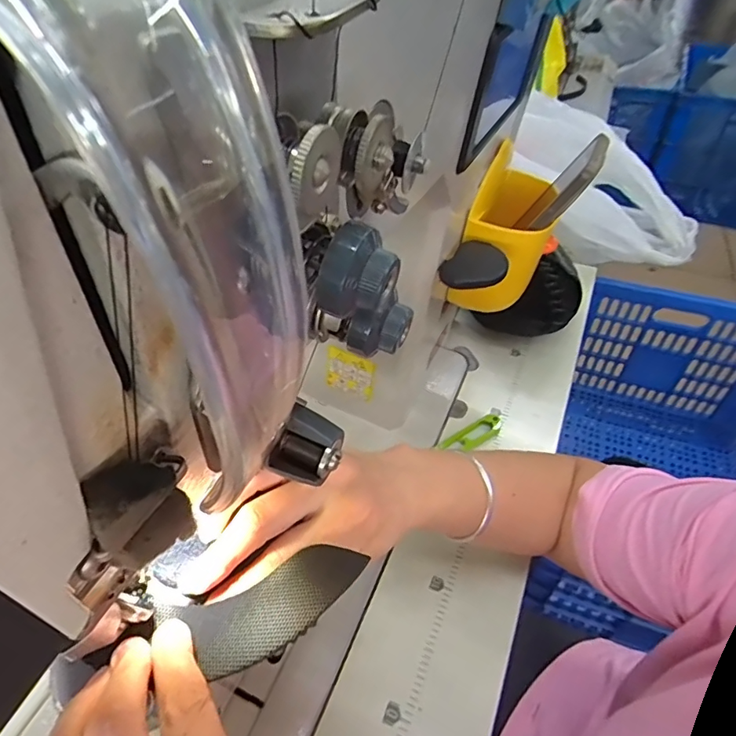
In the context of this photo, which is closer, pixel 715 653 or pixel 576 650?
pixel 715 653

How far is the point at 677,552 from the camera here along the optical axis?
286mm

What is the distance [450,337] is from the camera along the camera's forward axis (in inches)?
24.43

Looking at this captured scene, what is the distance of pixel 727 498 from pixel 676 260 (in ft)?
1.699

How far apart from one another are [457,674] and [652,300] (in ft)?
2.627

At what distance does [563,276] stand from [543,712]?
1.460ft

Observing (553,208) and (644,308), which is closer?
(553,208)

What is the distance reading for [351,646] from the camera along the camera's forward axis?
38.5cm

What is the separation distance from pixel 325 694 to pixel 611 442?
882 mm

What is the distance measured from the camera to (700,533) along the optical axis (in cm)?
27.8

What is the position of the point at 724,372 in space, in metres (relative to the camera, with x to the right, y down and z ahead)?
(0.692, 0.008, 0.975)

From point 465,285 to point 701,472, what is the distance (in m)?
0.901

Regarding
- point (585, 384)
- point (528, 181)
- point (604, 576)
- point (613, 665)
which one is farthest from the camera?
point (585, 384)

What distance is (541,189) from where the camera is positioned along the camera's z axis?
17.85 inches

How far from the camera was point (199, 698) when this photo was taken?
0.612 feet

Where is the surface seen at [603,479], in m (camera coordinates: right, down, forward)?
(0.167, 0.080, 0.358)

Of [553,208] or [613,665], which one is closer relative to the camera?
[553,208]

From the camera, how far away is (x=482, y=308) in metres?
0.464

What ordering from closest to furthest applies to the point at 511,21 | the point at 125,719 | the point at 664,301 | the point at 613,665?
the point at 125,719, the point at 511,21, the point at 613,665, the point at 664,301

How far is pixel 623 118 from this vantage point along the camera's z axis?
1.854 metres

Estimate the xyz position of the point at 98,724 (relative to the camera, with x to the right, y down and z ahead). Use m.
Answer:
(-0.088, 0.116, 0.163)

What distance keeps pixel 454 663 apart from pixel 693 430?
912 millimetres

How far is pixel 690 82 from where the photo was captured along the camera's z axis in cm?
171.6
